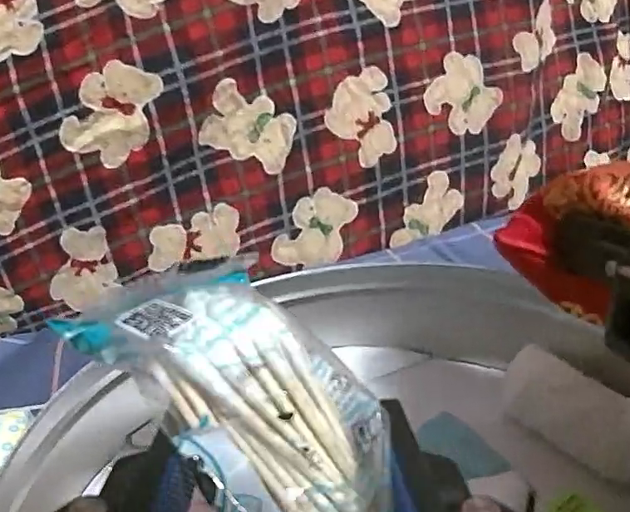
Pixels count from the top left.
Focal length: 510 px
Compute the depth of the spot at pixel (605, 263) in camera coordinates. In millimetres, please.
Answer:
The distance from the camera to the spot at pixel (605, 263) is 139mm.
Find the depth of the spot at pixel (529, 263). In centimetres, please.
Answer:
In camera coordinates, the spot at pixel (529, 263) has a depth of 17.0cm.
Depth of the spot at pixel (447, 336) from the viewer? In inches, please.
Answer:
From the viewpoint of this photo, the spot at pixel (447, 336) is 10.4in away.
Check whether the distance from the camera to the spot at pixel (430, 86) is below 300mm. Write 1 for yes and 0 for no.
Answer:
0
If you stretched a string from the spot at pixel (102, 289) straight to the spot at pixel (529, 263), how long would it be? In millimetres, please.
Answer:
The distance of the spot at pixel (102, 289) from the spot at pixel (529, 263) is about 314mm.
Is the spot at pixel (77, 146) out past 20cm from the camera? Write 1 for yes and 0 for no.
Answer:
1
